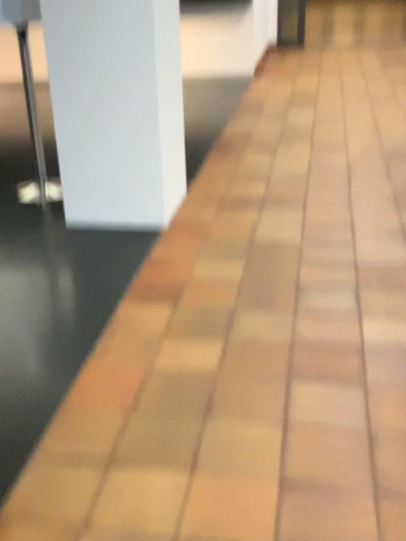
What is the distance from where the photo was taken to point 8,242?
3.92 metres

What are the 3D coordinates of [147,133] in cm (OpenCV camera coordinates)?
(-28, -71, 349)

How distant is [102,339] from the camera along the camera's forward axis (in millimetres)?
2826

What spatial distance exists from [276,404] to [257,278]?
1.05 metres

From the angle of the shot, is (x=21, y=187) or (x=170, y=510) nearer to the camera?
(x=170, y=510)

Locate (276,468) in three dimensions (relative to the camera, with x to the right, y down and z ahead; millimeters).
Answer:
(216, 582, 2046)

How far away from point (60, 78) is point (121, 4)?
0.50 meters

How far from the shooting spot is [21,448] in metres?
2.17

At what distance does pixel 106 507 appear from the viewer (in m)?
1.92

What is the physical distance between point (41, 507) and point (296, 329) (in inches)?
51.0

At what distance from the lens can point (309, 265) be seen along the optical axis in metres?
3.43

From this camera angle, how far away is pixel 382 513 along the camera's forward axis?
1.87m

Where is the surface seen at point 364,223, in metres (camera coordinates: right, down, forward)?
(0.92, -0.27, 3.95)

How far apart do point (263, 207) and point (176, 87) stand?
0.90 m

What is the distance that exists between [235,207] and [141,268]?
1004 mm

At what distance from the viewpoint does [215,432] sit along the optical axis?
2.22 m

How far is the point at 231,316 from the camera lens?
2.96 m

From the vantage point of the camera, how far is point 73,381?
8.32 ft

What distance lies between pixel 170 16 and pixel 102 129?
2.56ft
